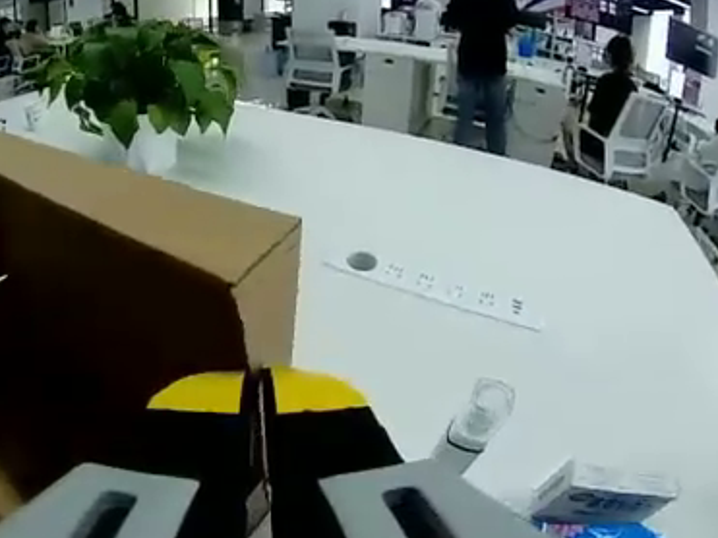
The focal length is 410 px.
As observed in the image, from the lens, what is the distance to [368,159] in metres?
0.840

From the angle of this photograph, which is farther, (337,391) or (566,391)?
(566,391)

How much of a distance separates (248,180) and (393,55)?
2.564m

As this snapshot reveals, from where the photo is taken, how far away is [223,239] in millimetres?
99

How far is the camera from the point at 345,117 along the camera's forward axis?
11.008 ft

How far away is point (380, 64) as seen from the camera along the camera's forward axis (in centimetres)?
284.2

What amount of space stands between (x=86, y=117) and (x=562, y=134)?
2.948 metres

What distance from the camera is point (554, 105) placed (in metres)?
2.564

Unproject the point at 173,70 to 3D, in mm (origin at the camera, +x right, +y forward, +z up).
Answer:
(-273, 512, 296)

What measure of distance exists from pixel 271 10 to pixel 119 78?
5.532 m

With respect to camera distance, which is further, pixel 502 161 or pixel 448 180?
pixel 502 161

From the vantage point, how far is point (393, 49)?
2.922 meters

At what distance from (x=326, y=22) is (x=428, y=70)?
2.542m

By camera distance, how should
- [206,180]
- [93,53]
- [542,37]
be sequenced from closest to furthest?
[93,53] < [206,180] < [542,37]

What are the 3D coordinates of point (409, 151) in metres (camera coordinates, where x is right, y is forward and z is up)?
(0.121, 0.906, 0.262)

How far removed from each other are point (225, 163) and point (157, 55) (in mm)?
268

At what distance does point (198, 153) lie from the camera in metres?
0.776

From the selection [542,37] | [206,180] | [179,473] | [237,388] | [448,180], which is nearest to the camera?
[179,473]

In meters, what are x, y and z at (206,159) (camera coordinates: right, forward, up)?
(-0.303, 0.750, 0.216)

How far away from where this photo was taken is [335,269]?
0.513 meters

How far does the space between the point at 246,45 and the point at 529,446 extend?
18.452ft

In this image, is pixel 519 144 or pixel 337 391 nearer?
pixel 337 391

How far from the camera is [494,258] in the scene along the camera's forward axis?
1.888 feet
